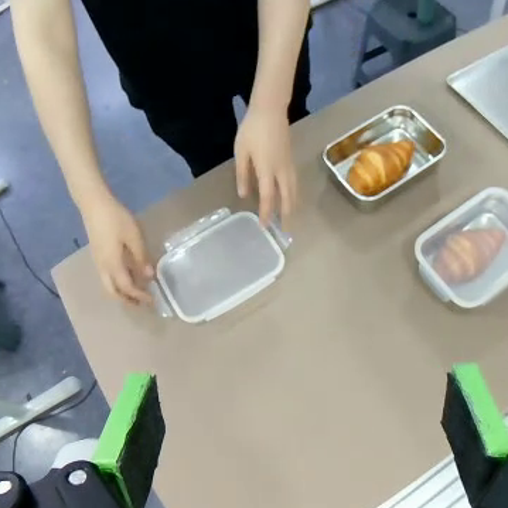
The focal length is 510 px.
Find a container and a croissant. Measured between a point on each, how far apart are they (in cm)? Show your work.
Container: pixel (491, 210), depth ~ 78.5 cm
Croissant: pixel (381, 164), depth ~ 80.4 cm
Offset across the image ~ 19.2 cm
Depth offset = 80.4 - 78.5 = 1.9 cm
Straight-line distance = sqrt(offset across the image**2 + depth offset**2) = sqrt(19.2**2 + 1.9**2) = 19.3 cm
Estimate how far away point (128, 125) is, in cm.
211.2
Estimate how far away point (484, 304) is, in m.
0.741
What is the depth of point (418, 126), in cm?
84.9
